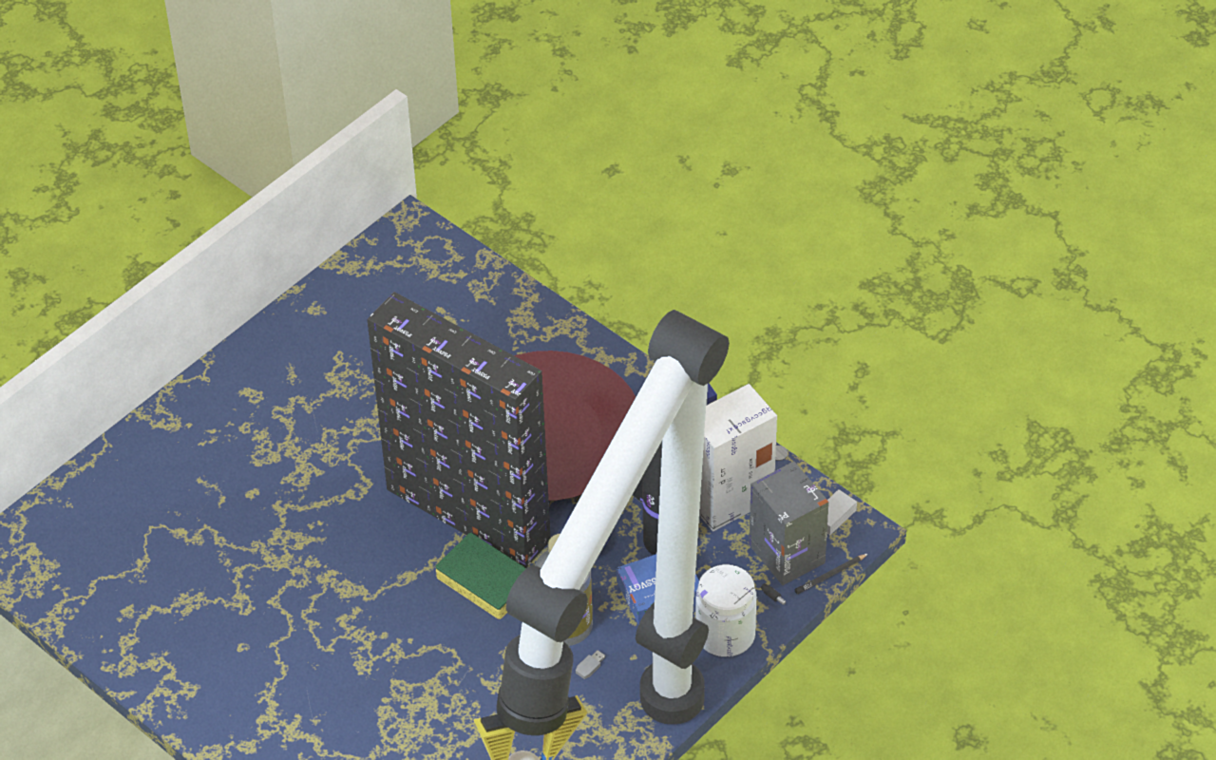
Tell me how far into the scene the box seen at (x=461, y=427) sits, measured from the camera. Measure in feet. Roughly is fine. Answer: 12
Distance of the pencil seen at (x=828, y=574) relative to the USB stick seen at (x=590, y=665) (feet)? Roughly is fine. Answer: 1
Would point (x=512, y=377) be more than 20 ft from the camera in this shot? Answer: Nope
